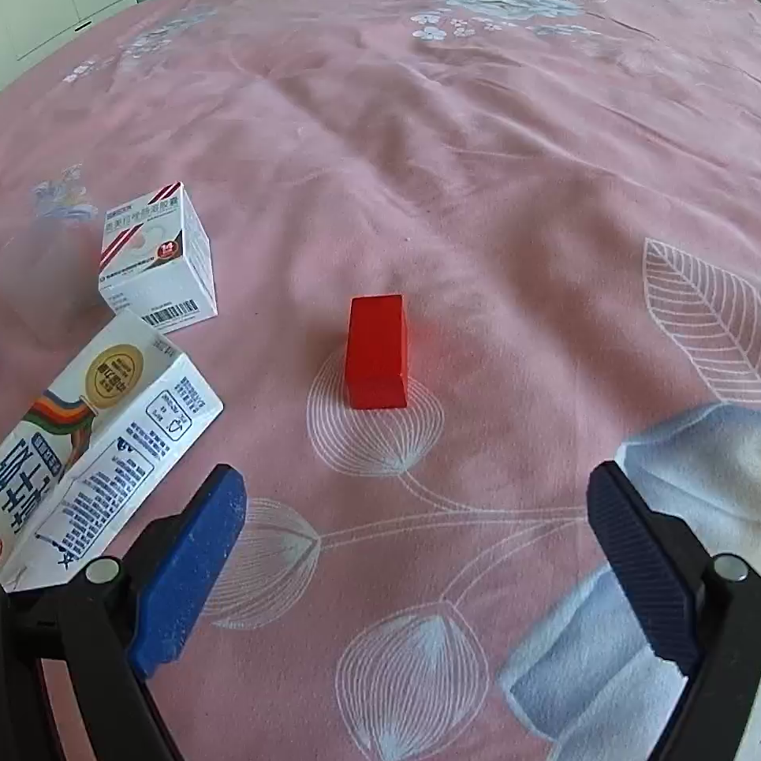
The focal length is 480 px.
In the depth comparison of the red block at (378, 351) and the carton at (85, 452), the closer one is the carton.
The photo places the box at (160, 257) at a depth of 7 in.
